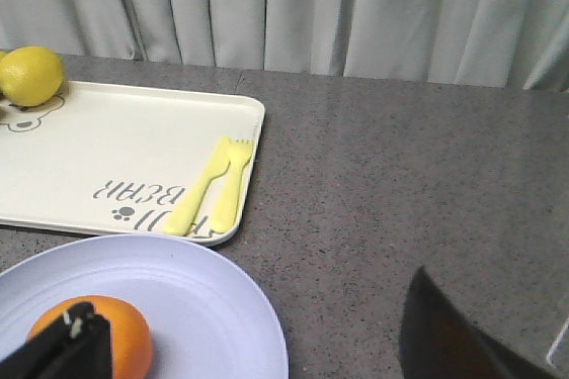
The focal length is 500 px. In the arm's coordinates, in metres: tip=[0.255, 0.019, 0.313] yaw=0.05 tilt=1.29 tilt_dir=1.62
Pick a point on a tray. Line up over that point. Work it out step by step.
Tray: at (101, 159)
Going straight down, the gripper lands: below the image
Gap right in the image ≈ -0.153 m
Gap up in the image ≈ 0.369 m
Image right, in the arm's axes = (cos(yaw), sin(yaw)) = (cos(0.05), sin(0.05)) = (0.999, 0.050)
Image up, in the arm's axes = (-sin(yaw), cos(yaw)) = (-0.050, 0.999)
Move = gap right × image right + gap up × image up = -0.153 × (0.999, 0.050) + 0.369 × (-0.050, 0.999) = (-0.171, 0.361) m
Goal = tip + move = (0.255, 0.019) + (-0.171, 0.361) = (0.084, 0.380) m
Distance to move = √((-0.171)² + 0.361²) = 0.399 m
Already lined up (within 0.02 m)? 0.399 ≥ 0.02, so no
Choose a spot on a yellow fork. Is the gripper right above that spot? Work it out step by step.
Yellow fork: at (223, 216)
Going straight down, the gripper lands: below the image
Gap right in the image ≈ -0.023 m
Gap up in the image ≈ 0.275 m
Image right, in the arm's axes = (cos(yaw), sin(yaw)) = (cos(0.05), sin(0.05)) = (0.999, 0.050)
Image up, in the arm's axes = (-sin(yaw), cos(yaw)) = (-0.050, 0.999)
Move = gap right × image right + gap up × image up = -0.023 × (0.999, 0.050) + 0.275 × (-0.050, 0.999) = (-0.037, 0.274) m
Goal = tip + move = (0.255, 0.019) + (-0.037, 0.274) = (0.218, 0.293) m
Distance to move = √((-0.037)² + 0.274²) = 0.276 m
Lined up (within 0.02 m)? 0.276 ≥ 0.02, so no
